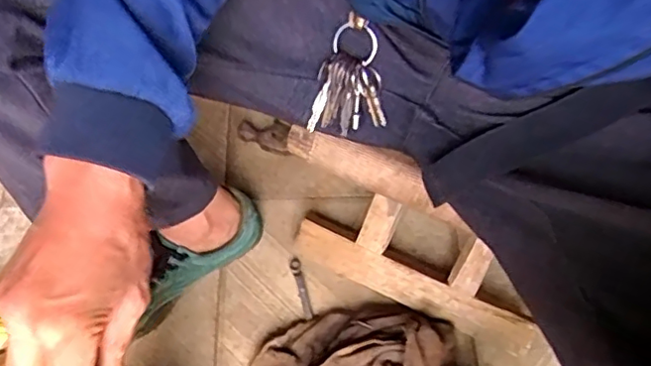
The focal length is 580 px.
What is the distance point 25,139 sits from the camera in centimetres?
48.0

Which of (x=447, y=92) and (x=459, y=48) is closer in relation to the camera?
(x=459, y=48)

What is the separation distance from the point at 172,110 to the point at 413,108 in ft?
0.607

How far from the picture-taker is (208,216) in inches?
24.21

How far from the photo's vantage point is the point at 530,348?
65.9 cm

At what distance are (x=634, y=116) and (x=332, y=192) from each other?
1.466 feet

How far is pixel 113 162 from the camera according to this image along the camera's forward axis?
12.62 inches

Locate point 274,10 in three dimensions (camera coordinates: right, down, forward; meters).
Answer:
(-0.039, -0.134, 0.449)

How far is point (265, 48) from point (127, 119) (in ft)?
0.524

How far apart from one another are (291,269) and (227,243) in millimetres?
104

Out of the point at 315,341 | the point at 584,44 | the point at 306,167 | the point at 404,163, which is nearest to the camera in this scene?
the point at 584,44

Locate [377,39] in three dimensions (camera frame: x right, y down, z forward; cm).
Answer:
(3.8, -10.8, 43.7)

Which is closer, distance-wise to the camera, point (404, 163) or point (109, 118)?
point (109, 118)

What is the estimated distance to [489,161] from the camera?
0.402m

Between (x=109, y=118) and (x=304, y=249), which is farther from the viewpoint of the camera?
(x=304, y=249)

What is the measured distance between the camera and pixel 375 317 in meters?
0.655

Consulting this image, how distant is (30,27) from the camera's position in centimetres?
37.3

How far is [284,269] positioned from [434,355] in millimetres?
207

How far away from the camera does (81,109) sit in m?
0.314

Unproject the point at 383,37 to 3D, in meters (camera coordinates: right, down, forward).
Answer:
(0.043, -0.109, 0.435)

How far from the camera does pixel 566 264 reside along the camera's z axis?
14.18 inches

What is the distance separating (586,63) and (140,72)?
0.232m

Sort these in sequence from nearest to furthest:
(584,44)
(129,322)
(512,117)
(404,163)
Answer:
(584,44) < (129,322) < (512,117) < (404,163)
